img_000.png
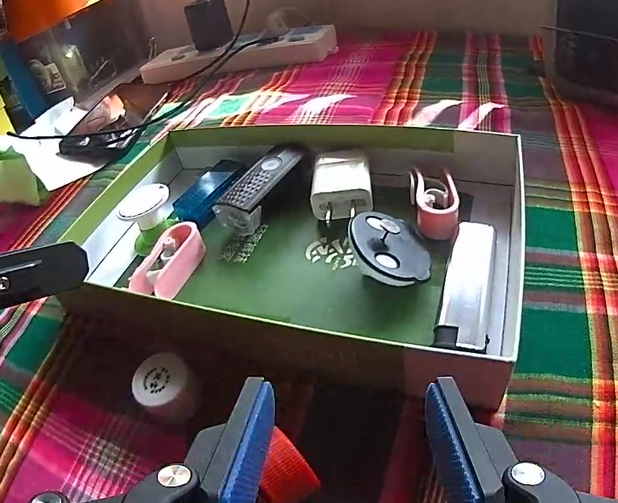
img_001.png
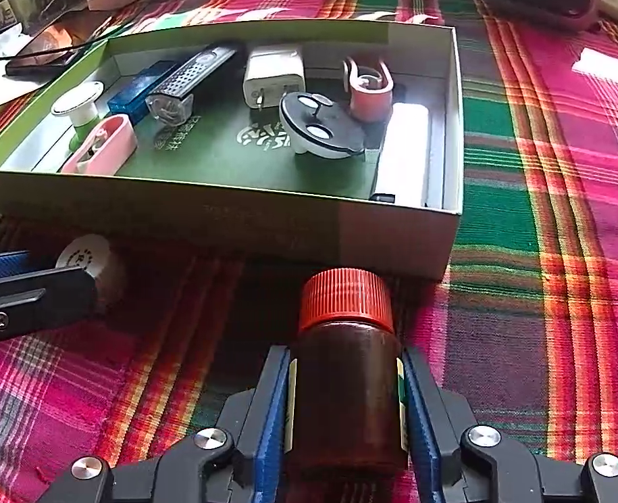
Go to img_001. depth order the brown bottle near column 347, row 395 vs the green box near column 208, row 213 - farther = green box
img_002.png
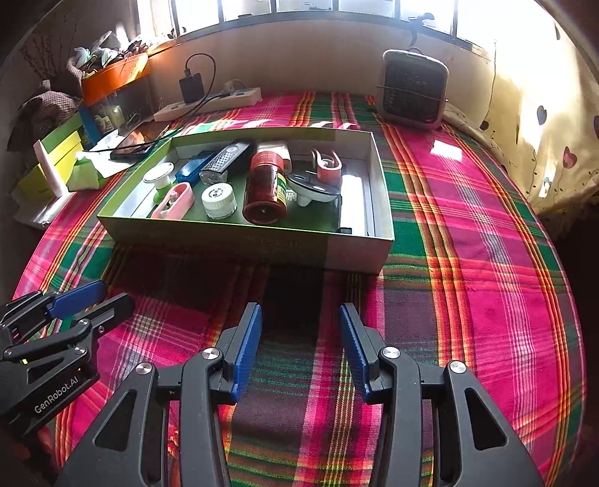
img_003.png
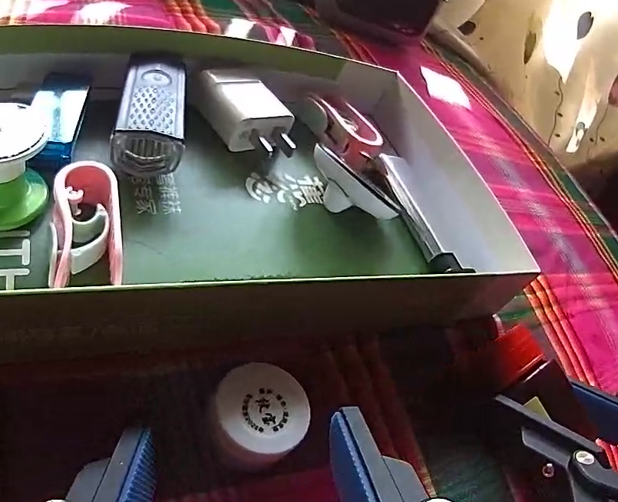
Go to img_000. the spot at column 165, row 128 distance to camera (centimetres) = 40.9
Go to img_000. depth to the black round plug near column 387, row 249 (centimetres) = 19.8
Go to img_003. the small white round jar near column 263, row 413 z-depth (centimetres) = 11.7
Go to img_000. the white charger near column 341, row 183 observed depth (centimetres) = 23.9
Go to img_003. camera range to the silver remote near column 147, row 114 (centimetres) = 16.7
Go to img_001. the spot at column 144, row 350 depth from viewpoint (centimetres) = 14.0
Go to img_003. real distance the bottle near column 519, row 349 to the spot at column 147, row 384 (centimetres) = 13.3
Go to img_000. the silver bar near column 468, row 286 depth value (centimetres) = 18.5
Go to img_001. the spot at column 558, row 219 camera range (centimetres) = 15.5
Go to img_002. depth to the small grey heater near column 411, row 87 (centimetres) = 25.9
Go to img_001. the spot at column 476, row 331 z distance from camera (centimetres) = 13.1
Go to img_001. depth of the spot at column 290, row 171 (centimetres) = 18.6
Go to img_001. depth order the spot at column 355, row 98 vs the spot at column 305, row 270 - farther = spot at column 355, row 98
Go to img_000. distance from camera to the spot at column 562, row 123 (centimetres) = 29.3
